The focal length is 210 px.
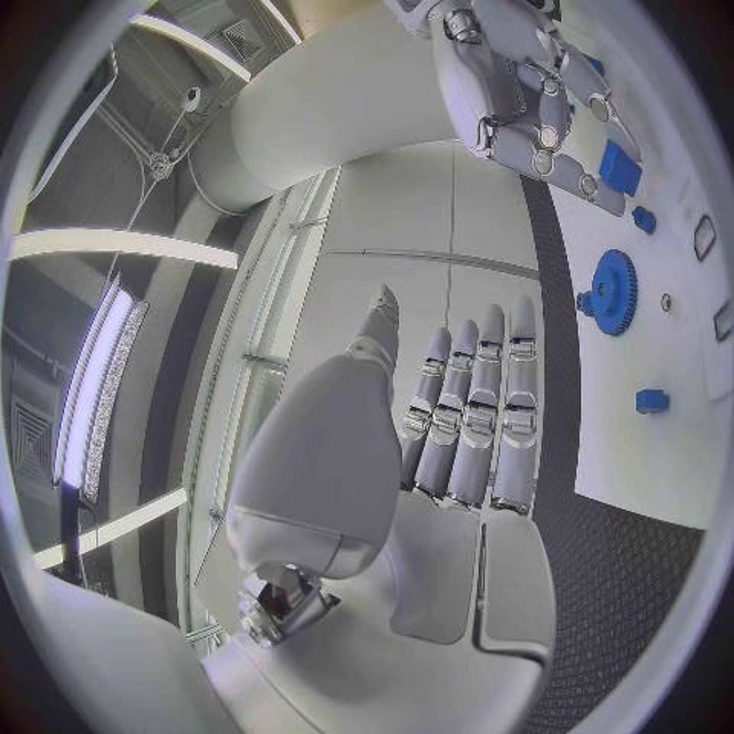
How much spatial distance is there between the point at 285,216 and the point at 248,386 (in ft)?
4.912

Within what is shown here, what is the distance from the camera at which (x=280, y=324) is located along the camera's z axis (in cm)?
176.6

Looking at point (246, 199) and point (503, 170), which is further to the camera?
point (246, 199)

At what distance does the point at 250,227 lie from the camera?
172.5 centimetres

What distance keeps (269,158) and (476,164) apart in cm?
147.0

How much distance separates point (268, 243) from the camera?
180.3 cm

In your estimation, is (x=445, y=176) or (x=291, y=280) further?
(x=291, y=280)

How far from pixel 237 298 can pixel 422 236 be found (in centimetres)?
160.4

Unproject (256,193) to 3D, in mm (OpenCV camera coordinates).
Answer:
(-1024, -1271, 1430)

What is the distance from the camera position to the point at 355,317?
1103mm

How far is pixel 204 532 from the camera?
133.5 centimetres

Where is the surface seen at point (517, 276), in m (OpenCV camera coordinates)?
(0.728, -0.377, 0.834)

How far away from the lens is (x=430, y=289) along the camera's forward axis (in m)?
0.985

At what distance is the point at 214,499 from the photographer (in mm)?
1466

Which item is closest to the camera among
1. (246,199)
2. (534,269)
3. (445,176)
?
(534,269)

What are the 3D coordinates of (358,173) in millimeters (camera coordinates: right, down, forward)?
(-97, -1263, 1372)

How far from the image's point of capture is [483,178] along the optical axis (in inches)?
38.65

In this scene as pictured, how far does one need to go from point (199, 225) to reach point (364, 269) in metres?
1.864

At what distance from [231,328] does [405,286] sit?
1530 millimetres

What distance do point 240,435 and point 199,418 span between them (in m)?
0.391

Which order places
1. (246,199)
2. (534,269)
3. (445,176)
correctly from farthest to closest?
(246,199)
(445,176)
(534,269)

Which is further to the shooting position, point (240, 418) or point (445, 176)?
point (240, 418)

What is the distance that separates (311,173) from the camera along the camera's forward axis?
132.7cm
